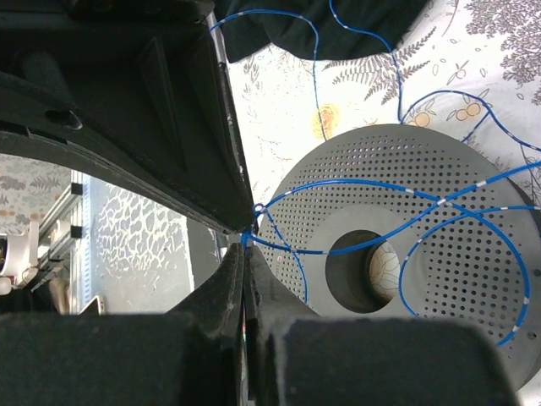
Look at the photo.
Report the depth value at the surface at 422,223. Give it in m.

It's roughly 0.224 m from the lens.

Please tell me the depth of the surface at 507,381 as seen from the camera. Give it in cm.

I'd estimate 3.1 cm.

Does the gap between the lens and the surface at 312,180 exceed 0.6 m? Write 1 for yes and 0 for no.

0

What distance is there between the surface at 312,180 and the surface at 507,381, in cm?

I'd say 25.6 cm.

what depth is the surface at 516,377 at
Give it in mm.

I'd estimate 182 mm.

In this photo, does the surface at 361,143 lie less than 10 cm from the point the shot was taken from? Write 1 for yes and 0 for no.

0

